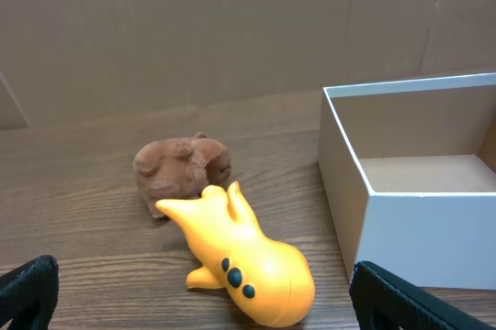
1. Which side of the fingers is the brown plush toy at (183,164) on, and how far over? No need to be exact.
Left: 3 centimeters
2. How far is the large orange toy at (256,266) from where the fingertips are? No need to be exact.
12 centimeters
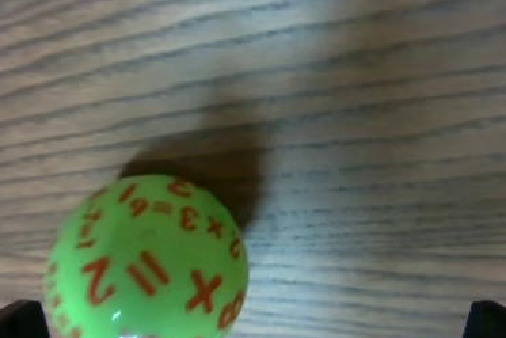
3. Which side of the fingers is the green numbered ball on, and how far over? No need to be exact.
Left: 3 centimeters
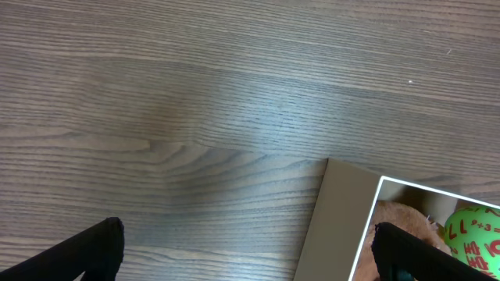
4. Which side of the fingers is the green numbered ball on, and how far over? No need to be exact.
Right: 20 centimeters
